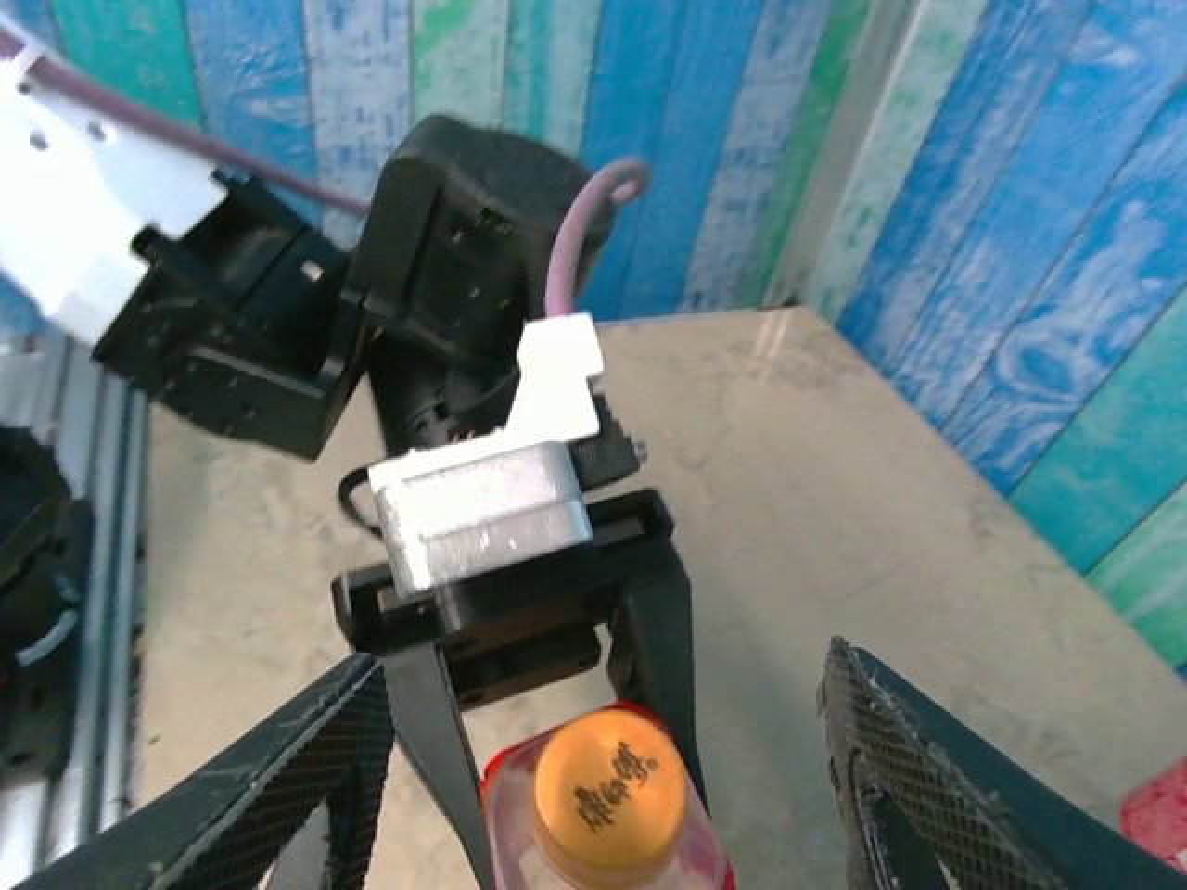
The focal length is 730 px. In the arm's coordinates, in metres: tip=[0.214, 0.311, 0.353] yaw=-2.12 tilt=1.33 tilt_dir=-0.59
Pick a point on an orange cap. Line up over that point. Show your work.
Orange cap: at (598, 801)
Going straight down, the gripper lands at: (556, 828)
Gap right in the image ≈ 0.008 m
Gap up in the image ≈ 0.005 m
Image right, in the arm's axes = (cos(yaw), sin(yaw)) = (cos(-2.12), sin(-2.12)) = (-0.522, -0.853)
Image up, in the arm's axes = (-sin(yaw), cos(yaw)) = (0.853, -0.522)
Move = gap right * image right + gap up * image up = 0.008 * (-0.522, -0.853) + 0.005 * (0.853, -0.522) = (0.000, -0.009) m
New position = tip + move = (0.214, 0.311) + (0.000, -0.009) = (0.214, 0.302) m
Distance to move = sqrt(0.000^2 + (-0.009)^2) = 0.009 m
Lined up already (within 0.02 m)? 0.009 < 0.02, so yes
